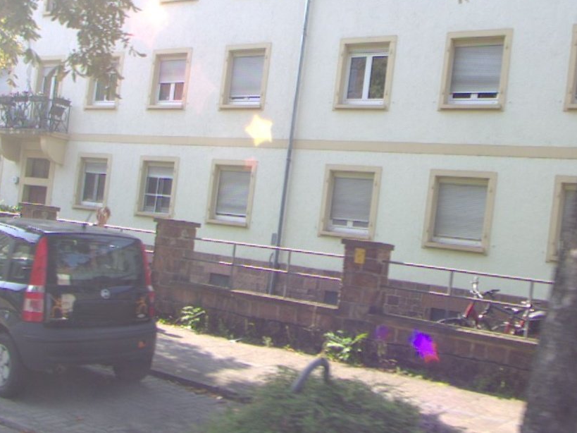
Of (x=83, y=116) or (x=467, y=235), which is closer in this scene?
(x=467, y=235)

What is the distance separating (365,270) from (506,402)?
258cm

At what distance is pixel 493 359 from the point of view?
27.6ft

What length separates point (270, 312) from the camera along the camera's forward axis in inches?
404

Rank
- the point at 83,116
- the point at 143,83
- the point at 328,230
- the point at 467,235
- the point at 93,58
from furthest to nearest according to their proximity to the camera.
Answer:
1. the point at 83,116
2. the point at 143,83
3. the point at 328,230
4. the point at 467,235
5. the point at 93,58

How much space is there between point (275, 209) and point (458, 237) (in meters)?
4.87

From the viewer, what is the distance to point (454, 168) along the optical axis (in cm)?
1526

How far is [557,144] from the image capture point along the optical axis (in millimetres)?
14106

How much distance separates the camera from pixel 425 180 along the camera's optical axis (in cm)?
1561

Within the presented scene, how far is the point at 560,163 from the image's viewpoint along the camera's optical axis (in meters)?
14.0

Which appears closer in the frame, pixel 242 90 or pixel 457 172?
pixel 457 172

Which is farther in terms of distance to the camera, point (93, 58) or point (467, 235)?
point (467, 235)

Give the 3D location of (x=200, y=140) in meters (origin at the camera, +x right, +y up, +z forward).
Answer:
(-2.42, 1.99, 19.40)

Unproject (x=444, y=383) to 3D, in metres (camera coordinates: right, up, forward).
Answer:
(1.96, -2.02, 8.57)

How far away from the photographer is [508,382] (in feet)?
26.9

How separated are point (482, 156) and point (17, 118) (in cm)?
1522

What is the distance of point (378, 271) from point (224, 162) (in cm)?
996

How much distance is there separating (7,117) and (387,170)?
13519 millimetres

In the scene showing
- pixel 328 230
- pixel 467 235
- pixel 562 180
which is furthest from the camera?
pixel 328 230

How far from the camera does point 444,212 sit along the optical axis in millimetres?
15445

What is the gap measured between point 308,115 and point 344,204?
2.41 metres

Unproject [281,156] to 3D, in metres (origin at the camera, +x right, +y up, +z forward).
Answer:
(-0.16, 1.45, 17.84)

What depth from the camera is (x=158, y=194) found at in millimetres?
20269
